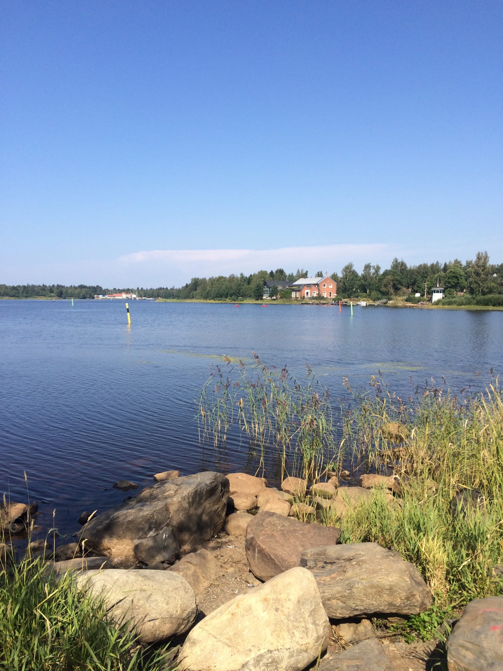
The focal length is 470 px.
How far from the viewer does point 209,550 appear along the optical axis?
29.2 feet

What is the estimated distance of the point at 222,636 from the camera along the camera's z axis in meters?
5.00

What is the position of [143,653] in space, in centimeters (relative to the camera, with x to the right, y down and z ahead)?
(-115, 339, 504)

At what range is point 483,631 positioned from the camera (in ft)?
14.1

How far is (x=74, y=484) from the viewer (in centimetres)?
1209

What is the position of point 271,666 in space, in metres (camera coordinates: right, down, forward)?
(0.20, 3.37, 4.80)

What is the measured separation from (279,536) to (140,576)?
8.80ft

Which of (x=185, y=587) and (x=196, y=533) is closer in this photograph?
(x=185, y=587)

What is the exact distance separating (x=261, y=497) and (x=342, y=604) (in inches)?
215

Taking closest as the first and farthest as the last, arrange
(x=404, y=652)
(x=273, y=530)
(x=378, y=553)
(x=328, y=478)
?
(x=404, y=652) < (x=378, y=553) < (x=273, y=530) < (x=328, y=478)

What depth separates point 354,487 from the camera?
10883 millimetres

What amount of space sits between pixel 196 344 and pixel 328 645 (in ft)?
123

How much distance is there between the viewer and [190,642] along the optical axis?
5.04 metres

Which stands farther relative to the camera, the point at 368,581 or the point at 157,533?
the point at 157,533

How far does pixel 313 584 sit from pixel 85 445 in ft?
38.1

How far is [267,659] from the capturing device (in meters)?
4.82

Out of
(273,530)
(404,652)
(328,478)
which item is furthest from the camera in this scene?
(328,478)

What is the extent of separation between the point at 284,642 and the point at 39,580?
2565mm

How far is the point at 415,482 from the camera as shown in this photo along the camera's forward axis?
901 cm

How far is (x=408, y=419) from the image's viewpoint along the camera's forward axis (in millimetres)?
14672

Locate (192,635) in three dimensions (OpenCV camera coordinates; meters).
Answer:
(-0.64, 3.25, 5.11)

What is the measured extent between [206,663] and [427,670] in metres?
2.24

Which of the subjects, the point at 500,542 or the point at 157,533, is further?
the point at 157,533
